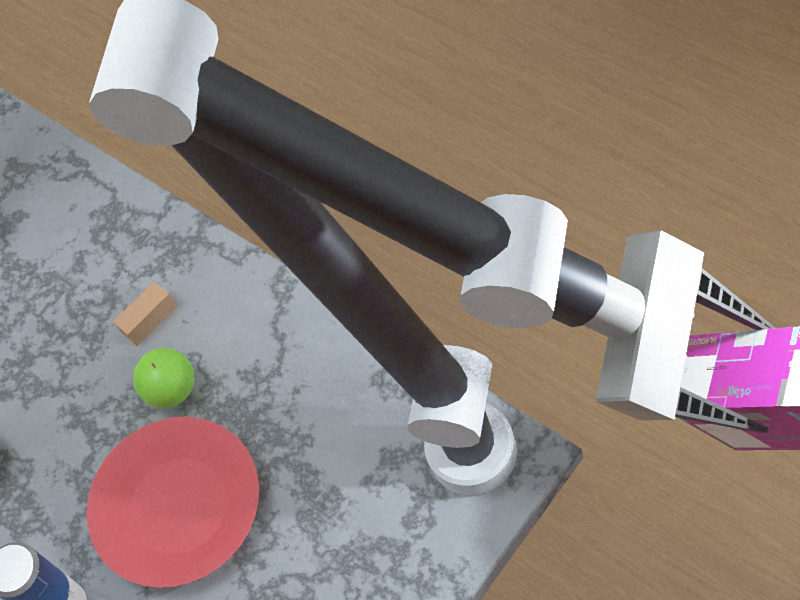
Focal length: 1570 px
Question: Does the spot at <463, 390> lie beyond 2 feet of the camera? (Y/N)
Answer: Y

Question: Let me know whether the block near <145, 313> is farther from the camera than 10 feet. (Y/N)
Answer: N

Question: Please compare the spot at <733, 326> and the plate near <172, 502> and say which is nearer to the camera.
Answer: the plate near <172, 502>

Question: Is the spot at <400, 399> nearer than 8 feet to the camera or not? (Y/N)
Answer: Y

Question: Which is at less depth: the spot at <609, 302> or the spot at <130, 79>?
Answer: the spot at <130, 79>

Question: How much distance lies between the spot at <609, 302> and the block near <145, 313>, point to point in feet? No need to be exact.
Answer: 2 feet

